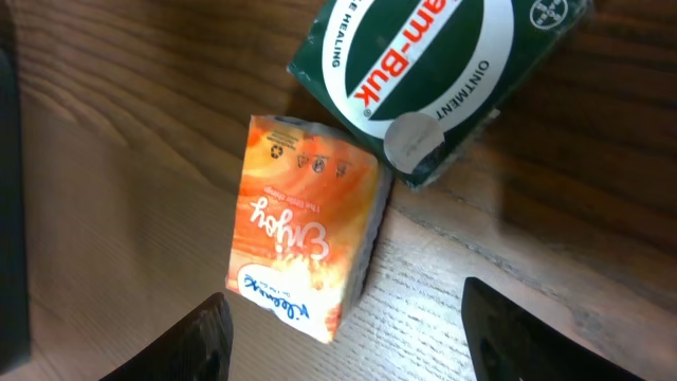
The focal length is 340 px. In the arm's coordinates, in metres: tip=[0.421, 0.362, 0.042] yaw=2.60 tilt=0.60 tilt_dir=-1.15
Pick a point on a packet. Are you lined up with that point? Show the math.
Packet: at (315, 183)
Spot straight below the gripper: (392, 268)
Error right in the image ≈ -0.014 m
Error up in the image ≈ 0.035 m
Image right, in the arm's axes = (cos(yaw), sin(yaw)) = (cos(2.60), sin(2.60)) = (-0.857, 0.516)
Image up, in the arm's axes = (-sin(yaw), cos(yaw)) = (-0.516, -0.857)
Move = error right × image right + error up × image up = -0.014 × (-0.857, 0.516) + 0.035 × (-0.516, -0.857) = (-0.006, -0.037) m
Goal = tip + move = (0.421, 0.362) + (-0.006, -0.037) = (0.415, 0.325) m
Length of the move = √((-0.006)² + (-0.037)²) = 0.037 m
Lined up (within 0.02 m)? 0.037 ≥ 0.02, so no
